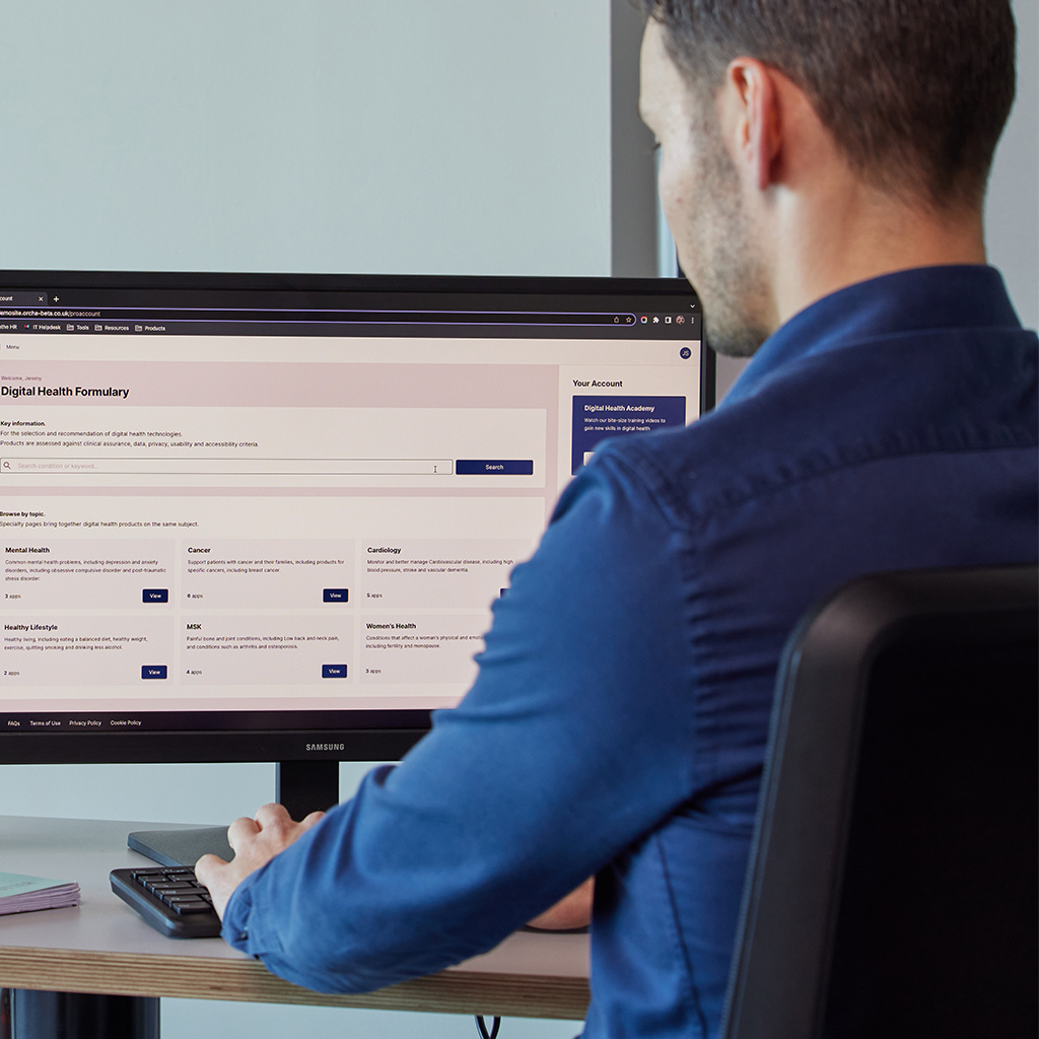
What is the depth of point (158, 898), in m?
2.30
